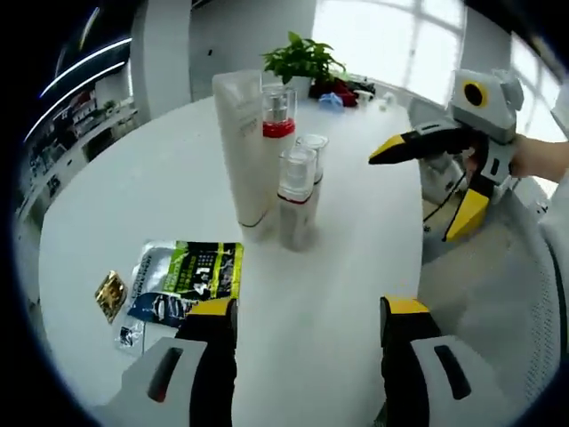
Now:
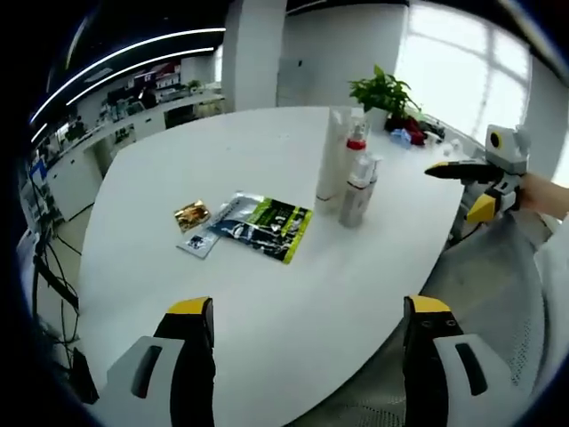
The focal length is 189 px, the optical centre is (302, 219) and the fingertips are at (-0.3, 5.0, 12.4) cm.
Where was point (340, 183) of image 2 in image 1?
[269, 194]
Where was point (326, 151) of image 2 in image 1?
[230, 155]
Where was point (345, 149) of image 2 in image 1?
[262, 141]
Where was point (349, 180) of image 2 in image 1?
[280, 192]
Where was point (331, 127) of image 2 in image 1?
[223, 111]
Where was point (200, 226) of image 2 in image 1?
[121, 311]
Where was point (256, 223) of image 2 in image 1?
[176, 290]
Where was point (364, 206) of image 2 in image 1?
[311, 217]
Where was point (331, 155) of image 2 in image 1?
[238, 158]
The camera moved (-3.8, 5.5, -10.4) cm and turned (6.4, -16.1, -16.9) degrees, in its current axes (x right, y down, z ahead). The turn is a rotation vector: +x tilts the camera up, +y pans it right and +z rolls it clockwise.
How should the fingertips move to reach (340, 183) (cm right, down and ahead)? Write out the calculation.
Match in image 1: (269, 194)
Lens distortion: small
Corrected for the turn = (269, 194) rotated by (-6.4, 16.1, 16.9) degrees = (327, 215)
Parallax in y = 215 - 183 = 32 px
Pixels from centre = 215 - 219 = -4 px
Depth = (focal length · move down - pixels from centre · move ahead) / parallax = (189 · 5.5 - (-4) · (-10.4)) / 32 = (1039.5 - 41.6) / 32 = 997.9 / 32 = 31.2 cm
Right of the camera ≈ 6.5 cm
Down from the camera ≈ -6.0 cm
From the fingertips = (right, down, depth) - fingertips = (6.5, -6.0, 31.2) - (-0.3, 5.0, 12.4) = (6.8, -11.0, 18.8) cm
Between the fingers? no
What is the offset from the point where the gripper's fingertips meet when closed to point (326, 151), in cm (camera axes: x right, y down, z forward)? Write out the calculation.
Match in image 1: (230, 155)
Lens distortion: too large to triangulate
Estimated depth ≈ 25.7 cm
Right of the camera ≈ 3.4 cm
Down from the camera ≈ -9.7 cm
From the fingertips = (right, down, depth) - fingertips = (3.4, -9.7, 25.7) - (-0.3, 5.0, 12.4) = (3.7, -14.7, 13.3) cm
Between the fingers? no
